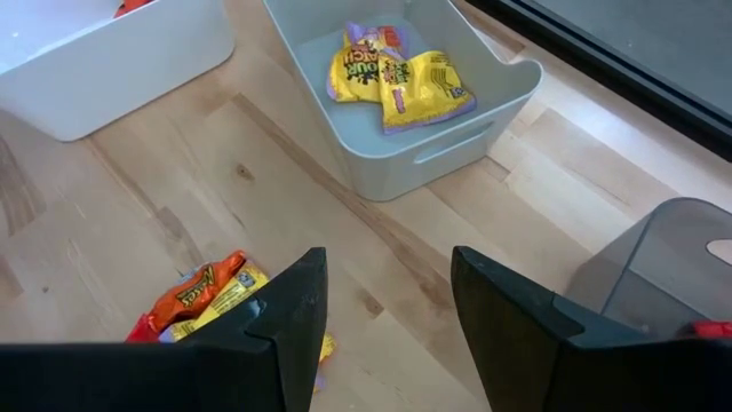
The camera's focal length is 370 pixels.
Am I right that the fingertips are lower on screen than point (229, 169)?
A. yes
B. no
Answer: A.
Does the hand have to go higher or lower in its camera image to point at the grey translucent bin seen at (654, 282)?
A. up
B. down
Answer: B.
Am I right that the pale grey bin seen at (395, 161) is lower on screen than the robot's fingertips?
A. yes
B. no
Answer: B.
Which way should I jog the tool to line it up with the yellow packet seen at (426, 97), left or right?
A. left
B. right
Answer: B.
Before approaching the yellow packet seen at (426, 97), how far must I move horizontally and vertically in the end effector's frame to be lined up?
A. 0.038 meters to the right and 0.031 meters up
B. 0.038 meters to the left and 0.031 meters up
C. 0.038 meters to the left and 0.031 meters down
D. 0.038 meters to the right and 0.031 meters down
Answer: A.
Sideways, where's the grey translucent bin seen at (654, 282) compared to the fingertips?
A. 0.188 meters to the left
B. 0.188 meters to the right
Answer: B.
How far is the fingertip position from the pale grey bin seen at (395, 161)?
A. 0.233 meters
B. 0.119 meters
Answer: B.
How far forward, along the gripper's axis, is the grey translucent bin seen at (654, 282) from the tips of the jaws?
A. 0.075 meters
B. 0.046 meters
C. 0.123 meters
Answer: C.
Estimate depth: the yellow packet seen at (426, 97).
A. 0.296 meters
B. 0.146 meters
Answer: A.
